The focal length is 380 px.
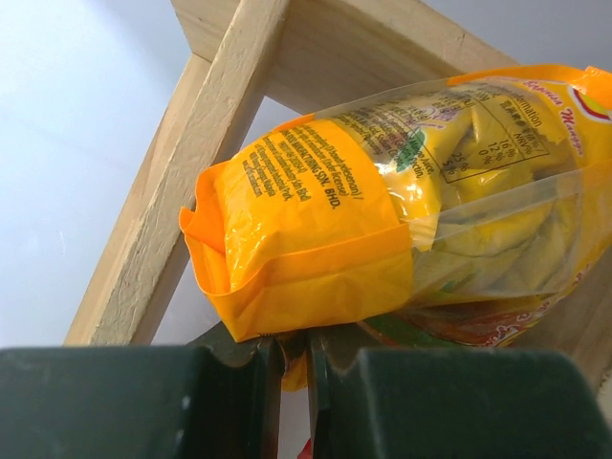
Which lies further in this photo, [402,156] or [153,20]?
[153,20]

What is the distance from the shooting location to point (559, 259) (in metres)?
0.118

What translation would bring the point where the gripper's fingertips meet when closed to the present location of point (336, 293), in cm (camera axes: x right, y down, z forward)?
(1.0, -0.4, -6.2)

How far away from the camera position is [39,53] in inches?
14.77

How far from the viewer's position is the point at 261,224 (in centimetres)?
8.5

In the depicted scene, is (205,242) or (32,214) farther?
(32,214)

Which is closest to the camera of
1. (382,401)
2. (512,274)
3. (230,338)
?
(382,401)

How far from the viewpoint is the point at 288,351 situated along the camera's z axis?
0.097m

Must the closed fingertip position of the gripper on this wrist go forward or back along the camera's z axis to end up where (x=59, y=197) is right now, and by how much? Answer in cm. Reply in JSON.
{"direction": "forward", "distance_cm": 23.8}

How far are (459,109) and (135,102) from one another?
37.5 centimetres

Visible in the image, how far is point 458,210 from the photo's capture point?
96mm

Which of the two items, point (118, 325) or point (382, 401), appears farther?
point (118, 325)

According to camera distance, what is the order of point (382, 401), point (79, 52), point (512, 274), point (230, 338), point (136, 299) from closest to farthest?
1. point (382, 401)
2. point (230, 338)
3. point (512, 274)
4. point (136, 299)
5. point (79, 52)

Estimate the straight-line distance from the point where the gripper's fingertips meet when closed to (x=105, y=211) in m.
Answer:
0.323

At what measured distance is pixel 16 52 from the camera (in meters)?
0.372

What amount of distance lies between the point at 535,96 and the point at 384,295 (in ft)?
0.282

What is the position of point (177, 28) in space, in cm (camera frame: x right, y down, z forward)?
(-12.9, -21.8, 39.6)

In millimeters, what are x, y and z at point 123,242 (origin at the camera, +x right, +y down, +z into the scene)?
(-149, 8, 319)

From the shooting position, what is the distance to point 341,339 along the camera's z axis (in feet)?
0.262

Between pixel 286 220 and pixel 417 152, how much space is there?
1.63 inches

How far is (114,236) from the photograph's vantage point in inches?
12.59

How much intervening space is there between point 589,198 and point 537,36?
0.371 meters

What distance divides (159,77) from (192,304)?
0.820 ft

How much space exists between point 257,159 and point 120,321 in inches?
3.65

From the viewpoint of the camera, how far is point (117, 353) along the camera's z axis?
0.033 meters

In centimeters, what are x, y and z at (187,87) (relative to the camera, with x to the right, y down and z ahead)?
(-9.1, -11.9, 30.6)

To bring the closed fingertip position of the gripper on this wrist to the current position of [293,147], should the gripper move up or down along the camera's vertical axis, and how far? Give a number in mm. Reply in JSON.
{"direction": "up", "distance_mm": 40}
